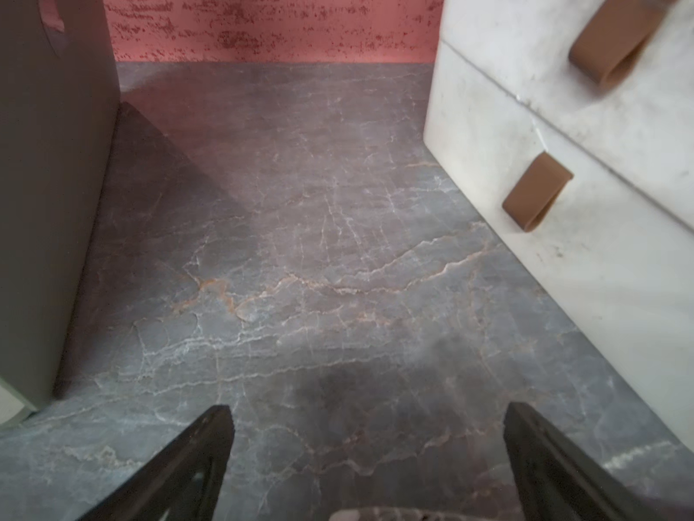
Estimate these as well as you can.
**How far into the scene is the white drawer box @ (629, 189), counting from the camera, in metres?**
It's about 0.108 metres away.

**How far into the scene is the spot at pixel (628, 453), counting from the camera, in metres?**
It's about 0.126 metres away.

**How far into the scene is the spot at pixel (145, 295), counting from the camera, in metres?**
It's about 0.179 metres away.

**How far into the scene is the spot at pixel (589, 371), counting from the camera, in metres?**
It's about 0.146 metres away.

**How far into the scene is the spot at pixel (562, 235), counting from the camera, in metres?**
It's about 0.144 metres away.

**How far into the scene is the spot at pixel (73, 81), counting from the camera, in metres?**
It's about 0.185 metres away.

